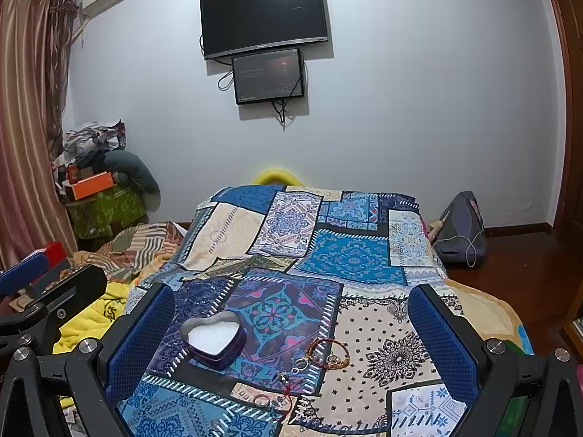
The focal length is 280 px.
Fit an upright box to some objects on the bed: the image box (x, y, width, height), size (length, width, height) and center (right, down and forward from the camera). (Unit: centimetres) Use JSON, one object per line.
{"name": "heart-shaped box", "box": [180, 310, 67, 60], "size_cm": [10.1, 9.7, 4.2], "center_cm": [-11.7, 19.5, 38.5]}

